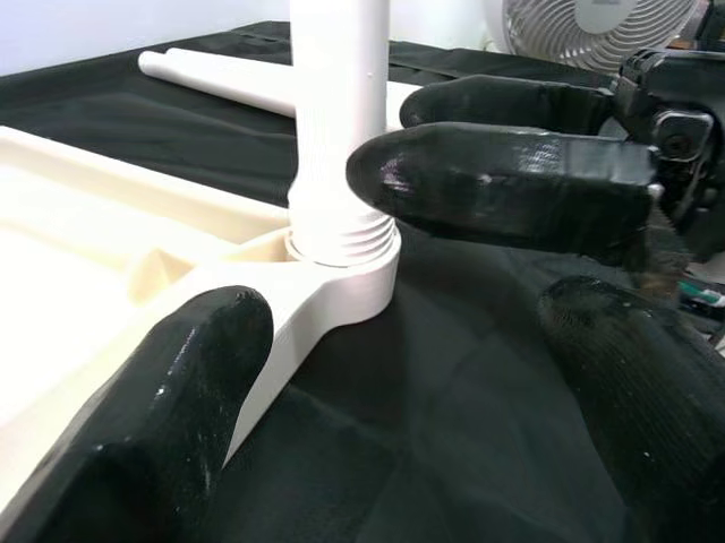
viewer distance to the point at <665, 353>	6.5 cm
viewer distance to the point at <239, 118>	39.7 cm
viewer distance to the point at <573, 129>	16.7 cm
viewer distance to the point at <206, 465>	6.8 cm
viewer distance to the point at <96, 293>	21.2 cm
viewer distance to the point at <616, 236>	9.9 cm
